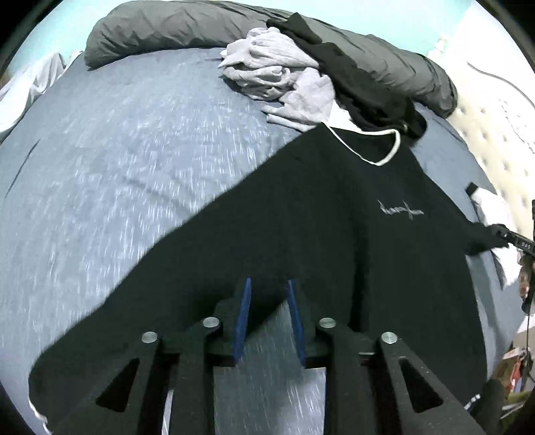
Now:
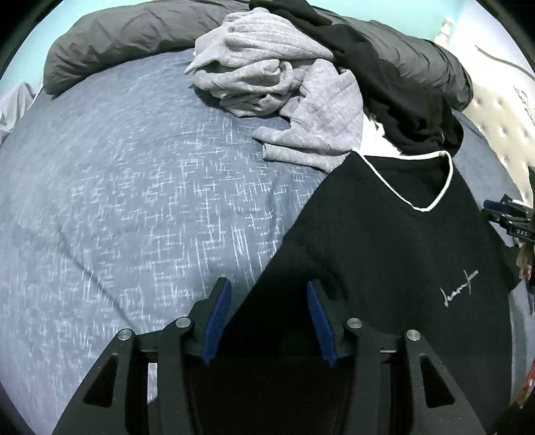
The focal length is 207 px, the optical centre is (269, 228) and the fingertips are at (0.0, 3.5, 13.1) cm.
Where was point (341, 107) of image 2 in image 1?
[317, 97]
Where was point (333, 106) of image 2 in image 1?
[312, 96]
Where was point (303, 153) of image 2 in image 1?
[290, 121]
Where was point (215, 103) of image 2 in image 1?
[238, 89]
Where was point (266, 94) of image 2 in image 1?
[272, 87]
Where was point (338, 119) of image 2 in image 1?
[315, 104]
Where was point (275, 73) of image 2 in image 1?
[279, 75]
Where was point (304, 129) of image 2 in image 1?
[292, 108]
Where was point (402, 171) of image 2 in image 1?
[359, 139]
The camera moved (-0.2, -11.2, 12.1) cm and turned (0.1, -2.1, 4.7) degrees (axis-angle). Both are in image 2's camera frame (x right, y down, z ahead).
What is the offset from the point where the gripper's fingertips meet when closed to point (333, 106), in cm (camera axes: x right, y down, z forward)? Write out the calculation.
Same point in image 1: (312, 96)
Lens distortion: too large to triangulate
Depth: about 19.9 cm
Right of the camera: about 7.4 cm
Down from the camera: about -14.0 cm
Offset = (right, down, depth) - fingertips = (7.4, -14.0, 19.9) - (0.0, 3.5, 13.1) = (7.4, -17.5, 6.8) cm
Between the fingers? no
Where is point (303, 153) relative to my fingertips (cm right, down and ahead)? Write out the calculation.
Same point in image 1: (290, 121)
Lens distortion: too large to triangulate
Depth: about 20.4 cm
Right of the camera: about 3.6 cm
Down from the camera: about -7.8 cm
Offset = (right, down, depth) - fingertips = (3.6, -7.8, 20.4) - (0.0, 3.5, 13.1) = (3.6, -11.3, 7.3) cm
Between the fingers? no
